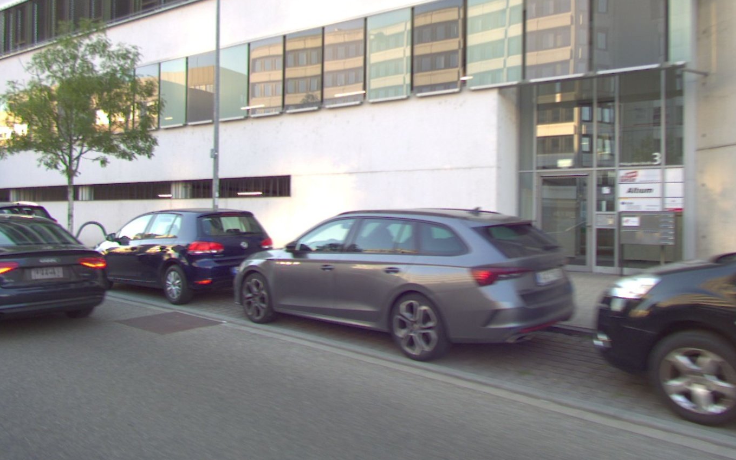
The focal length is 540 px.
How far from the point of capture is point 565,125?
16.3 m

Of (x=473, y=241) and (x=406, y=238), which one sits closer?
(x=473, y=241)

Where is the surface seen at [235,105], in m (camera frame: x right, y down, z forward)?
(-3.90, -3.60, 16.11)

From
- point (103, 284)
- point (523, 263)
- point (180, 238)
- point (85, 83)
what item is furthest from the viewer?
point (85, 83)

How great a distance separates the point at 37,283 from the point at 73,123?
837 centimetres

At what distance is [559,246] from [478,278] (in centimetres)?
123

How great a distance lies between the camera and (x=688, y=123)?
1294cm

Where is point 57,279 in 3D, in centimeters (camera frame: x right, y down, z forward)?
(-335, 52, 603)

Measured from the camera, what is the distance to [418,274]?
5182 millimetres

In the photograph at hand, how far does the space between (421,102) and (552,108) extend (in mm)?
5113

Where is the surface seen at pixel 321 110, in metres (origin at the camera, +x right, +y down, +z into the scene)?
(-1.22, -3.12, 14.46)

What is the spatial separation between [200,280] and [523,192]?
327 inches

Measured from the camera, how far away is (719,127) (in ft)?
33.9

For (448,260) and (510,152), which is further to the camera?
(510,152)

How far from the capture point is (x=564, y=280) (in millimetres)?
5299

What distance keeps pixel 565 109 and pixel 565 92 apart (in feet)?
1.75

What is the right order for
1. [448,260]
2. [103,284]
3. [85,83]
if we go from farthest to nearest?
[85,83] > [103,284] > [448,260]

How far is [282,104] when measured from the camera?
15.2 metres

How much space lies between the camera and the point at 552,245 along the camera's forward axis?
5307 mm

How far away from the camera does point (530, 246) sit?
16.7 feet

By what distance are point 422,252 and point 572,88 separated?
13.0 metres

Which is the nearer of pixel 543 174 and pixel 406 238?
pixel 406 238

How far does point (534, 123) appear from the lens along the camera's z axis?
14066 millimetres
